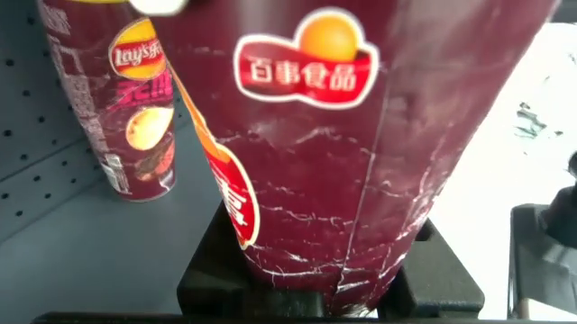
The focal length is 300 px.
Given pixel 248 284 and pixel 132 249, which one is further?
pixel 132 249

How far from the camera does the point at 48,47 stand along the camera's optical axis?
232mm

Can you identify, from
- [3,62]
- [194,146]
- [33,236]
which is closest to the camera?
[3,62]

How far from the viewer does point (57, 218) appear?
0.280 m

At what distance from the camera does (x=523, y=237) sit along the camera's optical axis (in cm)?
44.7

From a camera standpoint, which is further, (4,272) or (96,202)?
(96,202)

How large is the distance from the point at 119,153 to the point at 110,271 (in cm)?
10.4

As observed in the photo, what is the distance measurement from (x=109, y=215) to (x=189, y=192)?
0.265 ft

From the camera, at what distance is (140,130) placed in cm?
26.0

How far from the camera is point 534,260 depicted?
16.47 inches

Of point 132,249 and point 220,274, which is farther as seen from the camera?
point 132,249

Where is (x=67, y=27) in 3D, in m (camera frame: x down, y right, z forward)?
(-0.088, -0.143, 0.187)

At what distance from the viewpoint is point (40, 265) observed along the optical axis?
0.810ft

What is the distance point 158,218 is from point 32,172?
11.3 centimetres

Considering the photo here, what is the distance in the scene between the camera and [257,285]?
2.85 inches

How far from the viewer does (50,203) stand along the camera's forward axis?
28.5 cm

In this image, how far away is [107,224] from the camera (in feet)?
0.936

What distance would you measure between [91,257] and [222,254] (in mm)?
247

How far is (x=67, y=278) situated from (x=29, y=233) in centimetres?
6.4

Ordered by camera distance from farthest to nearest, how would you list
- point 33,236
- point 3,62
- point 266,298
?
point 33,236, point 3,62, point 266,298

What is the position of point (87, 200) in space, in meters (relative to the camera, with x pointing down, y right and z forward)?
(0.037, -0.208, 0.301)

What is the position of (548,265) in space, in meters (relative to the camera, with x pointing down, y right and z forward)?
(0.143, 0.364, 0.413)

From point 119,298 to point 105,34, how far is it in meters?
0.202
